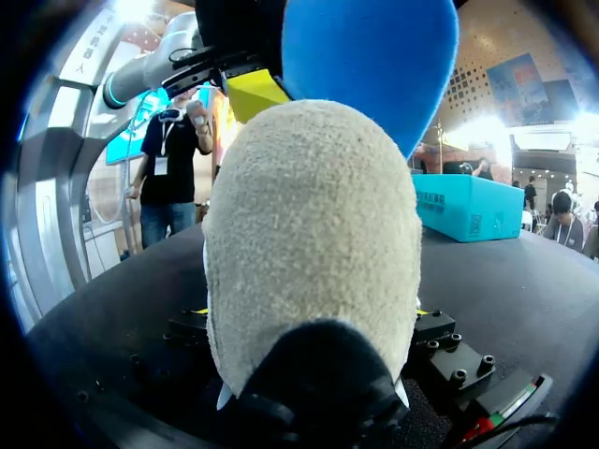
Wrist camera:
1. Is it point (194, 298) or point (447, 199) that's closer to the camera? Answer in a sentence.
From the camera's viewpoint, the closer of point (194, 298) and point (447, 199) is point (194, 298).
2. Between point (463, 333) and point (172, 277), which is at greater depth? Answer in a sentence.
Between point (172, 277) and point (463, 333), the one that lies farther from the camera is point (172, 277).
3. distance camera point (442, 184)
Use inches. Answer in a sentence.
From the viewpoint of this photo, point (442, 184) is 15.3 inches away.
4. Depth of point (416, 176) from the viewer (inches)? Tell me briefly.
The picture puts point (416, 176) at a depth of 20.0 inches.
5. What is the distance between the camera and point (198, 260) (inches)? Tell me briefly.
Point (198, 260) sits 10.1 inches from the camera.
6. Distance, point (463, 333) to point (416, 176) (inches)? Tell me briefly.
From point (463, 333) to point (416, 176) it is 19.7 inches.
